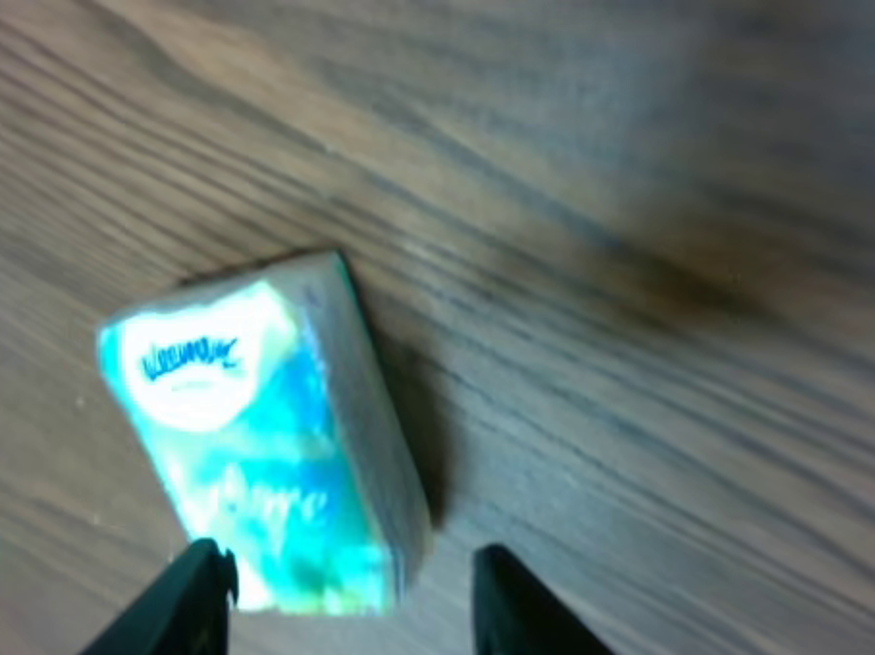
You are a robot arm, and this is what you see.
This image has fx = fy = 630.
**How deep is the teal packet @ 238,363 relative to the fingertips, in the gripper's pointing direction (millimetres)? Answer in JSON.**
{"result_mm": 31}

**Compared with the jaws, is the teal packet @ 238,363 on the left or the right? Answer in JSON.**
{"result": "left"}

